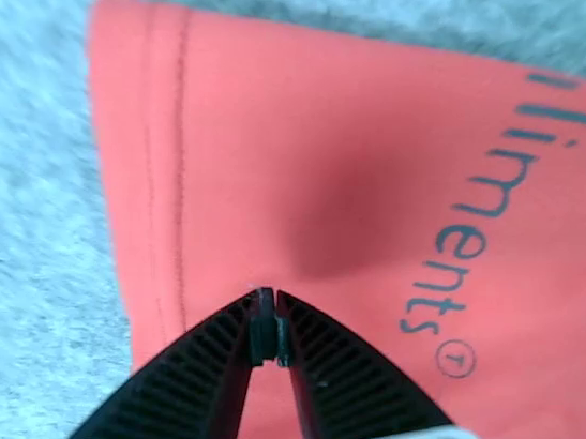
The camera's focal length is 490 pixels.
* **measured depth of point column 314, row 176:** 123 mm
* **depth reading for point column 486, row 237:** 136 mm
* **point column 19, row 160 / point column 450, row 225 distance:** 114 mm
* **line length point column 314, row 176 to point column 486, row 237:** 53 mm
* **Distance (point column 327, row 62, point column 213, row 193):** 45 mm
* **point column 327, row 62 distance to camera:** 104 mm
